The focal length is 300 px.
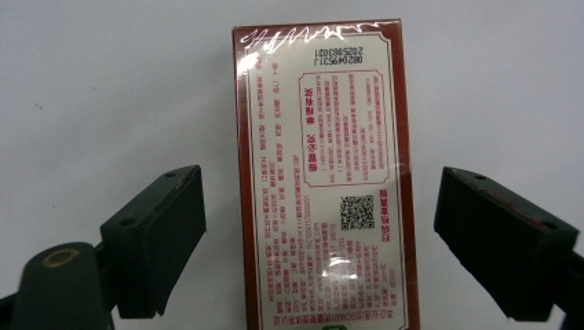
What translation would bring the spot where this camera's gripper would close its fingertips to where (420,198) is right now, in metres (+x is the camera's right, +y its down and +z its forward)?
(0.047, 0.007, 0.018)

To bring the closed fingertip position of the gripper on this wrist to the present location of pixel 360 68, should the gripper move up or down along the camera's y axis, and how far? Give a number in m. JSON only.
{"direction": "up", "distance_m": 0.042}

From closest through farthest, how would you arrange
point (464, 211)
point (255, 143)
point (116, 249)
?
point (116, 249) → point (464, 211) → point (255, 143)

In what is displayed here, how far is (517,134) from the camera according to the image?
0.434 feet

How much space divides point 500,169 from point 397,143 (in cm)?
6.2

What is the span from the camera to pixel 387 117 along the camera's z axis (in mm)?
106

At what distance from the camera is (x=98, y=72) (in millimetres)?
132

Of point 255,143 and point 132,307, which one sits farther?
point 255,143

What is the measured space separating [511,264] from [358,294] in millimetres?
52

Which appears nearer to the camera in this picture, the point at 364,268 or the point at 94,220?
the point at 364,268

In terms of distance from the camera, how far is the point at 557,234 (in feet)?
0.200

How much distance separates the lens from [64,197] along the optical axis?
13.2cm

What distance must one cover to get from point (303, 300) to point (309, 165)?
0.048 meters

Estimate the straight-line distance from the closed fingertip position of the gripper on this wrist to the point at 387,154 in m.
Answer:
0.028

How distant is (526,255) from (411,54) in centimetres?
9.6

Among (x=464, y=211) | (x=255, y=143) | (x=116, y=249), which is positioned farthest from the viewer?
(x=255, y=143)

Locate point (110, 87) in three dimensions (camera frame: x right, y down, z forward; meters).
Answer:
(-0.080, -0.035, 0.132)

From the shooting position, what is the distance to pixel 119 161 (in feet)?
0.432

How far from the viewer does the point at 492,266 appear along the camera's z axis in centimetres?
7.5

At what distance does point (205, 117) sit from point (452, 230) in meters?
0.104

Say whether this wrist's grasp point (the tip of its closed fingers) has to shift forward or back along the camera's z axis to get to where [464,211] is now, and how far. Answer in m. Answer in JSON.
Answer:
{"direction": "back", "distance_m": 0.030}

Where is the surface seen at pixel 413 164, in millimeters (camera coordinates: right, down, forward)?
(54, 0, 132)

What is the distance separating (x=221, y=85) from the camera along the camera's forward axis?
0.432 ft

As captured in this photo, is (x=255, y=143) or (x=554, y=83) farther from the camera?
(x=554, y=83)

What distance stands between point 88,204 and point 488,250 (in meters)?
0.151

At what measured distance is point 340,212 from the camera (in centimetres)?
10.6

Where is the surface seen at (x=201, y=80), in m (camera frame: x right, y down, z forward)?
(-0.040, -0.038, 0.132)
